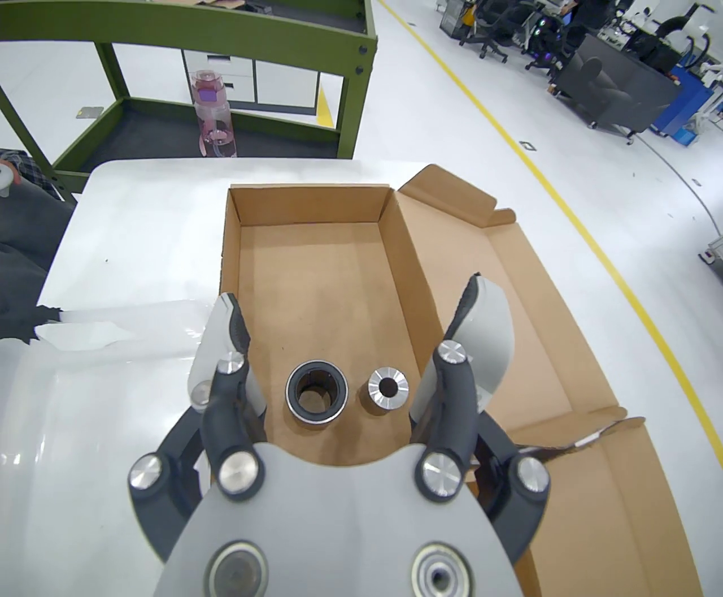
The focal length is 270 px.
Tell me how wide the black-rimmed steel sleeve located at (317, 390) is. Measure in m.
Close to 0.051 metres.

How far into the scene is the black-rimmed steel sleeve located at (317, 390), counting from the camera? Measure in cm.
I'd estimate 27.5 centimetres.

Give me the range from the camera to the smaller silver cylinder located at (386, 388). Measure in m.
It's roughly 0.259 metres from the lens.

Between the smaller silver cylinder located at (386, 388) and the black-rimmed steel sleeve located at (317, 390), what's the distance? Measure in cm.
About 7.1 centimetres, straight-line.

